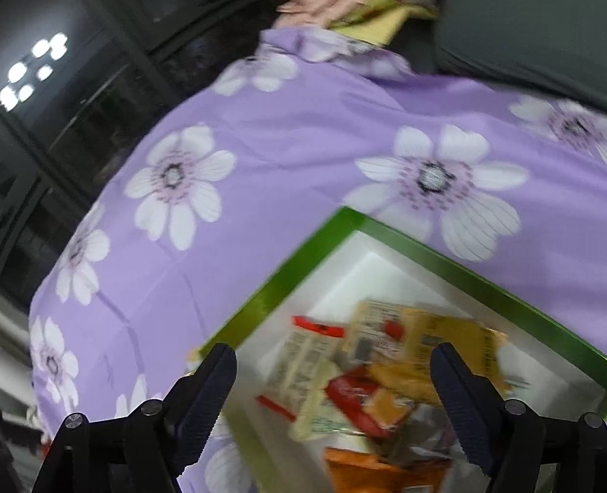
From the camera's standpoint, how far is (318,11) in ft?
1.56

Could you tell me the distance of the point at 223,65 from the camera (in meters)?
1.09

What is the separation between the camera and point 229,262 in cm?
45.7

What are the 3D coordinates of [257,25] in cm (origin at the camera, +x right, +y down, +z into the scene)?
(-23.2, -97.9, 106.0)

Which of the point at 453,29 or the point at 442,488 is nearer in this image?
the point at 442,488

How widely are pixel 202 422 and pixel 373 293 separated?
9.19 inches

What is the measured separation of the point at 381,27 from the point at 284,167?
0.32 m

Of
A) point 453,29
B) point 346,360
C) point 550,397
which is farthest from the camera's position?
point 453,29

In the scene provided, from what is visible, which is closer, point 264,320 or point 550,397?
point 550,397

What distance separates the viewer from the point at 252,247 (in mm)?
449

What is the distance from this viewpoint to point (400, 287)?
276 mm

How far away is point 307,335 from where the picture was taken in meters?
0.28

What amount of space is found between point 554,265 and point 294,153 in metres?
0.42

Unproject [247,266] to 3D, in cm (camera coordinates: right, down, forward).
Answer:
(-8.1, 2.8, 43.0)

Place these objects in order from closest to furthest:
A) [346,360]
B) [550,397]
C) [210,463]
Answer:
[550,397]
[346,360]
[210,463]

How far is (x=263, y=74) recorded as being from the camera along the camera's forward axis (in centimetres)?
51.4

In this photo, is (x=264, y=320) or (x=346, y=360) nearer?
(x=346, y=360)

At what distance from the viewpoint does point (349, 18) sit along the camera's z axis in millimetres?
442

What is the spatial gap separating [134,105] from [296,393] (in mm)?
1226

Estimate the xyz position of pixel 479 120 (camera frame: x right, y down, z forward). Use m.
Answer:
(0.236, -0.180, 0.338)

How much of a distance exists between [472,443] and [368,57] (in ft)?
1.82

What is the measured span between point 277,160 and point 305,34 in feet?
0.88

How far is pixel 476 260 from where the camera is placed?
25.3cm
